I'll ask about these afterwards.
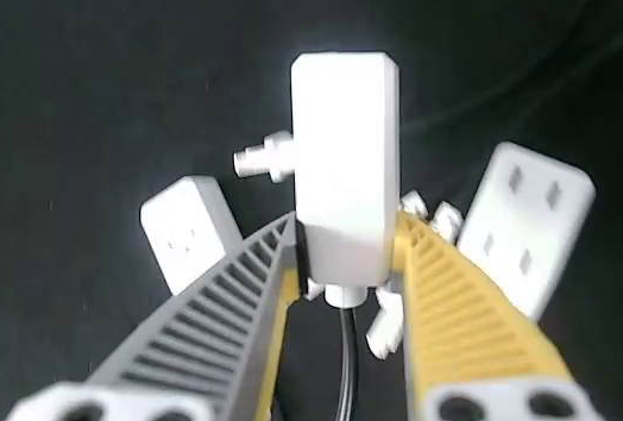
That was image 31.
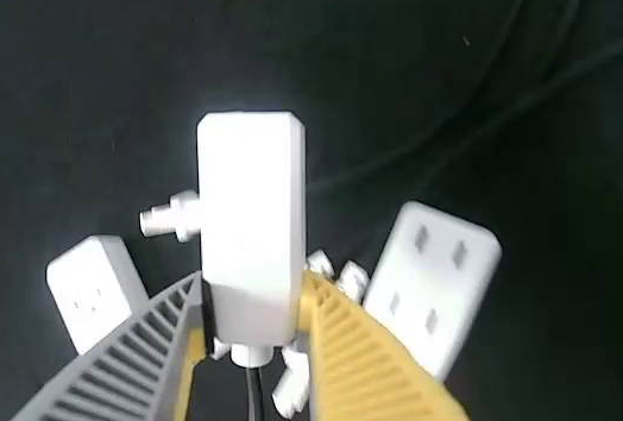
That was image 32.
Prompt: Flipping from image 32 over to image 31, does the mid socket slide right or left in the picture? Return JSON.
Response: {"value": "right"}

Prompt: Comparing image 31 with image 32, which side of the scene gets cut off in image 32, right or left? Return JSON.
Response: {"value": "left"}

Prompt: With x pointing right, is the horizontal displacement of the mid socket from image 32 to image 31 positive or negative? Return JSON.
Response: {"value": "positive"}

